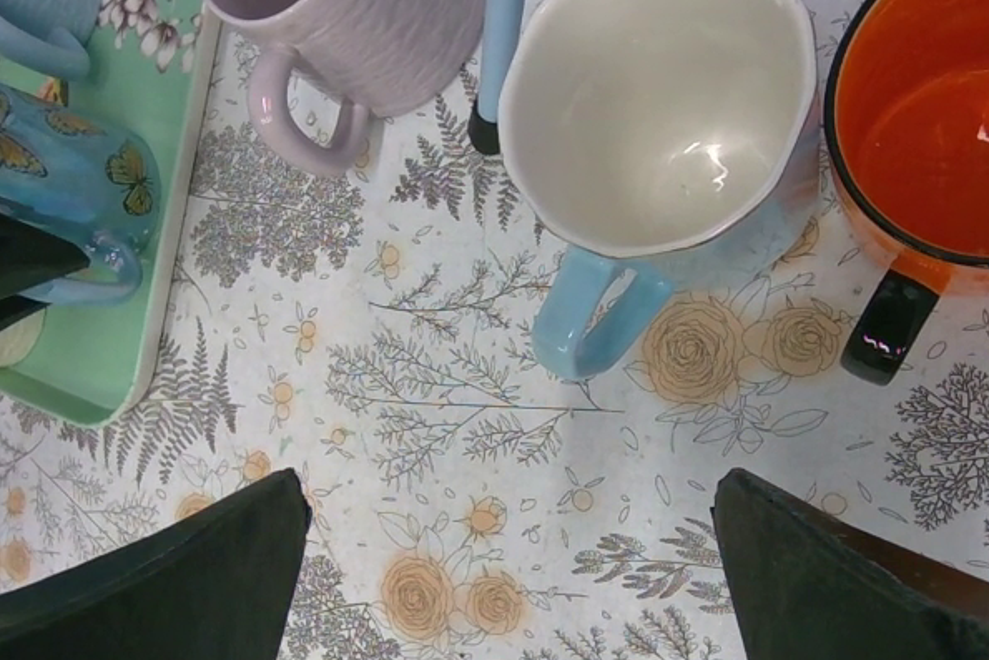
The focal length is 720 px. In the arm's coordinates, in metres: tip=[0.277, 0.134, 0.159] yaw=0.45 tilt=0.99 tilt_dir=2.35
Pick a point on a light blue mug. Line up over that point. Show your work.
Light blue mug: pixel (52, 165)
Going straight down, the gripper lands at: (683, 450)
Error right in the picture ≈ -0.294 m
Error up in the picture ≈ 0.142 m
Picture right, in the arm's axes = (cos(yaw), sin(yaw)) = (cos(0.45), sin(0.45)) = (0.900, 0.435)
Picture up, in the arm's axes = (-sin(yaw), cos(yaw)) = (-0.435, 0.900)
Move = error right · picture right + error up · picture up = -0.294 · (0.900, 0.435) + 0.142 · (-0.435, 0.900) = (-0.326, 0.000) m
Goal = tip + move = (0.277, 0.134) + (-0.326, 0.000) = (-0.049, 0.134) m
Distance to move = √((-0.326)² + 0.000²) = 0.326 m
Already lined up (within 0.02 m)? 0.326 ≥ 0.02, so no
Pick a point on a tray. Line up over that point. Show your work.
Tray: pixel (82, 378)
Going straight down, the gripper lands at: (683, 450)
Error right in the picture ≈ -0.372 m
Error up in the picture ≈ 0.042 m
Picture right, in the arm's axes = (cos(yaw), sin(yaw)) = (cos(0.45), sin(0.45)) = (0.900, 0.435)
Picture up, in the arm's axes = (-sin(yaw), cos(yaw)) = (-0.435, 0.900)
Move = error right · picture right + error up · picture up = -0.372 · (0.900, 0.435) + 0.042 · (-0.435, 0.900) = (-0.353, -0.124) m
Goal = tip + move = (0.277, 0.134) + (-0.353, -0.124) = (-0.076, 0.010) m
Distance to move = √((-0.353)² + (-0.124)²) = 0.374 m
Already lined up (within 0.02 m)? 0.374 ≥ 0.02, so no
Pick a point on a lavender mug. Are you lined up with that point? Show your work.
Lavender mug: pixel (374, 40)
Going straight down, the gripper lands at: (683, 450)
Error right in the picture ≈ -0.111 m
Error up in the picture ≈ 0.169 m
Picture right, in the arm's axes = (cos(yaw), sin(yaw)) = (cos(0.45), sin(0.45)) = (0.900, 0.435)
Picture up, in the arm's axes = (-sin(yaw), cos(yaw)) = (-0.435, 0.900)
Move = error right · picture right + error up · picture up = -0.111 · (0.900, 0.435) + 0.169 · (-0.435, 0.900) = (-0.173, 0.104) m
Goal = tip + move = (0.277, 0.134) + (-0.173, 0.104) = (0.104, 0.238) m
Distance to move = √((-0.173)² + 0.104²) = 0.202 m
Lined up (within 0.02 m)? 0.202 ≥ 0.02, so no
